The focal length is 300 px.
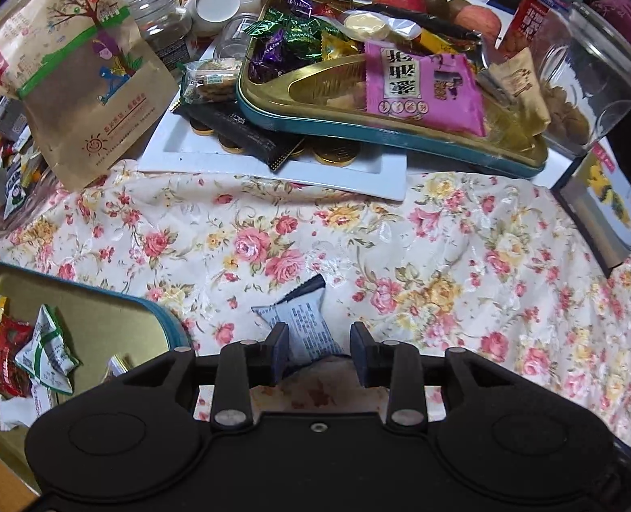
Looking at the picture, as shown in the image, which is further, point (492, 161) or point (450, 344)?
point (492, 161)

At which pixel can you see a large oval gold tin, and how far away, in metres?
(357, 129), 0.208 metres

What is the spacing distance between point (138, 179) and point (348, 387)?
22.6cm

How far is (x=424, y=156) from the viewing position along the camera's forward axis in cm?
23.4

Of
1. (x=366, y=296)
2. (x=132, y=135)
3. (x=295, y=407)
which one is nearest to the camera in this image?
(x=295, y=407)

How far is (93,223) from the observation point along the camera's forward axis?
223mm

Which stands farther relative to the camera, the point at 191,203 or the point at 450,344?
the point at 191,203

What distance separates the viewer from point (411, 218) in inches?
8.94

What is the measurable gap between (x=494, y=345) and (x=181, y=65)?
0.366 metres

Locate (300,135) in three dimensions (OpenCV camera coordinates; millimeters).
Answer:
(-12, -96, 225)

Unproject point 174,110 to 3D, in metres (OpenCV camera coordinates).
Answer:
(-0.139, -0.143, 0.248)

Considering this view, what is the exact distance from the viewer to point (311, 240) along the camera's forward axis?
0.733 feet

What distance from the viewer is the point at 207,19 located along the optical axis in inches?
9.41

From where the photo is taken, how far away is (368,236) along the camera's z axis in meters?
0.224

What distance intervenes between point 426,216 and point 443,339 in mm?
97

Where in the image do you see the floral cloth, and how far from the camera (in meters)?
(438, 245), 0.221 meters

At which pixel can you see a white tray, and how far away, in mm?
(357, 177), 227 mm

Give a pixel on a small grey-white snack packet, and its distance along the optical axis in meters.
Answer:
[302,326], 0.182 meters

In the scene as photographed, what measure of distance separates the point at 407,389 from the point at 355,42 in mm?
254

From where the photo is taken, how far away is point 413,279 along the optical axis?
216 millimetres

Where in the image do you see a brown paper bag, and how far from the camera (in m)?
[88,88], 0.181 m

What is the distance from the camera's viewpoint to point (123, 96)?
20.9 centimetres
